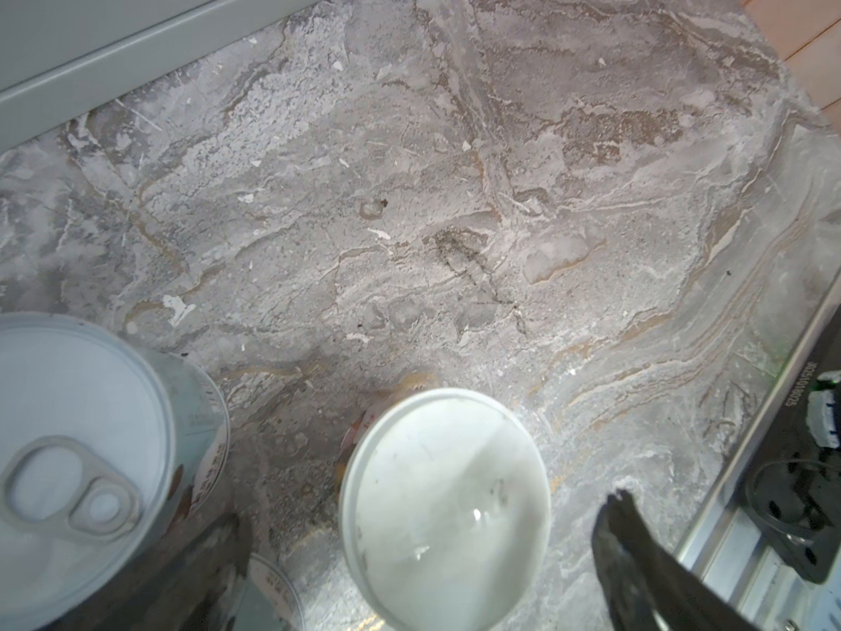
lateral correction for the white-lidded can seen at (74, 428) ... left
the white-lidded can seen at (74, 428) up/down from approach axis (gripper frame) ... up 2.1 cm
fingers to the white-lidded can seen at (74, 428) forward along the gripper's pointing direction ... 1.4 cm
